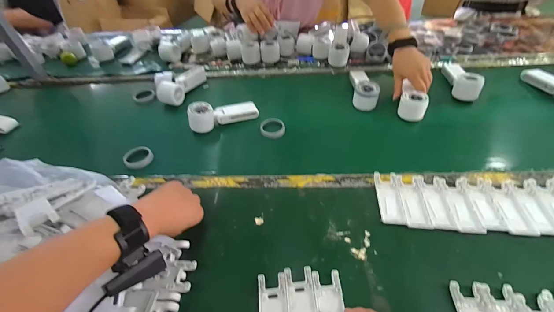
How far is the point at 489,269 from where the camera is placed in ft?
1.28

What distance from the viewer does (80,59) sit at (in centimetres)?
97.3

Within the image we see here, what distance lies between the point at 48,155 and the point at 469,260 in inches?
46.06

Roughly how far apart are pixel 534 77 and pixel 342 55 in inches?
20.17

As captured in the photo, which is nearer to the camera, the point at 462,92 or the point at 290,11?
the point at 462,92

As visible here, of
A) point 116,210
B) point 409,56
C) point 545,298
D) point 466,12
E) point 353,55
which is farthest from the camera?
point 466,12

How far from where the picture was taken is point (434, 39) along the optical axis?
0.94 metres

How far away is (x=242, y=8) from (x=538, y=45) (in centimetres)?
97.8

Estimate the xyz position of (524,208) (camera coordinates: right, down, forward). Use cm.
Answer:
(42.5, 9.0, 45.8)

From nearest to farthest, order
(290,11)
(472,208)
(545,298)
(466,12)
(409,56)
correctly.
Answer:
(545,298)
(472,208)
(409,56)
(290,11)
(466,12)

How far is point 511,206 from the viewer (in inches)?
18.19

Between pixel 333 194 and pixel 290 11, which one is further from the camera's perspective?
pixel 290 11

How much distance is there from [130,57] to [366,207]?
94.2cm

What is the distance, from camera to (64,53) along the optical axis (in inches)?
36.46

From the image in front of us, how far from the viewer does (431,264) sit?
16.00 inches

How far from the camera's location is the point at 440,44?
2.977 ft

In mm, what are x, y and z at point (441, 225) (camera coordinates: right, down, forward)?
(271, 115, 438)

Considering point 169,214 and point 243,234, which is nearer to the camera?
point 169,214

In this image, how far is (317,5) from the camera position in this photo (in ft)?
3.04

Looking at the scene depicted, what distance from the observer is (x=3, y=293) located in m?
0.23

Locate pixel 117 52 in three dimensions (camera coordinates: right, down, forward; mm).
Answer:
(-581, -378, 973)

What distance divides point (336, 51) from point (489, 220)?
22.58 inches

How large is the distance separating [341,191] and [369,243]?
10.5 cm
